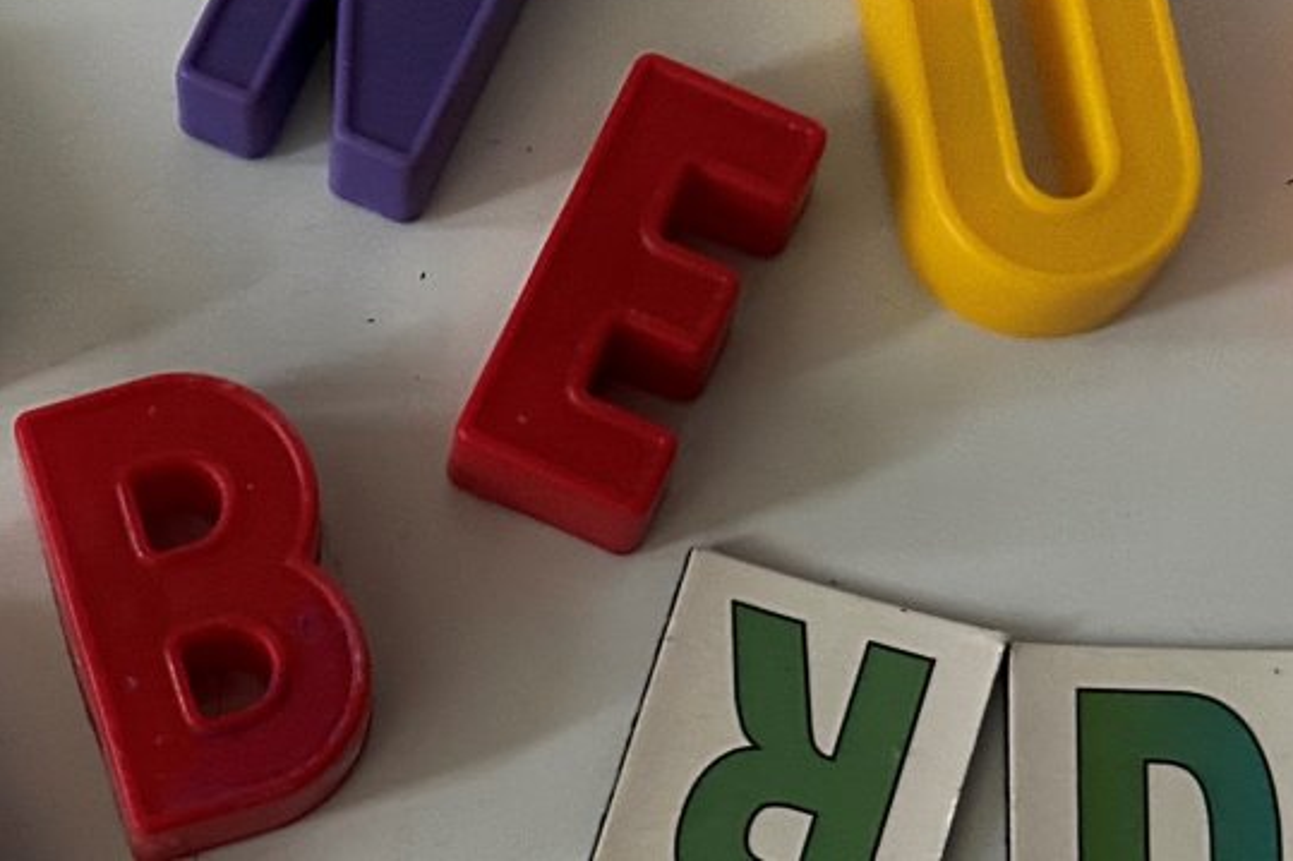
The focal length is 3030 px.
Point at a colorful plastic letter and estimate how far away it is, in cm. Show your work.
Pixel: (632, 300)
Endpoints: (526, 512), (737, 89)
Size in pixels = √((737 - 526)² + (512 - 89)²) = 473 px
Physical size ≈ 3.6 cm
Depth = focal length × physical size / size in pixels = 3030 × 3.6 / 473 = 23.1 cm
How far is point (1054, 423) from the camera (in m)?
0.235
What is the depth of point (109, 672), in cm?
22.3
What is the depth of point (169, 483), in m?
0.232
